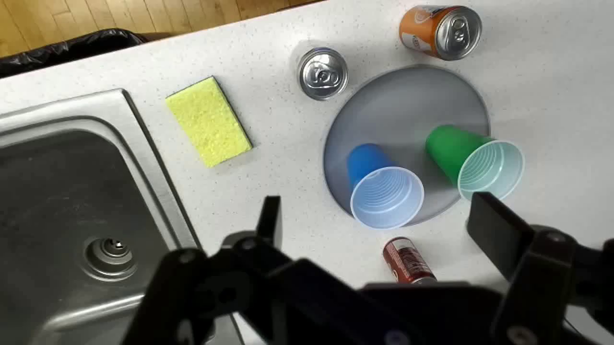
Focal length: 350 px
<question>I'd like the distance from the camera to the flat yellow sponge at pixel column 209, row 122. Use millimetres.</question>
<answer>roughly 467 millimetres</answer>
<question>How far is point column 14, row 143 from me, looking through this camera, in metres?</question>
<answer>roughly 0.464 metres</answer>
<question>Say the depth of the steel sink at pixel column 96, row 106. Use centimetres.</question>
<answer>roughly 45.5 centimetres</answer>
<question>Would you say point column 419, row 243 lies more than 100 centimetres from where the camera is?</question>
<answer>no</answer>
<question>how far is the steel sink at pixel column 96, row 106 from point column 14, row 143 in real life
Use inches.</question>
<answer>roughly 4.9 inches</answer>
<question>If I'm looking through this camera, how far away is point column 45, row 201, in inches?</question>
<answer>roughly 22.3 inches</answer>
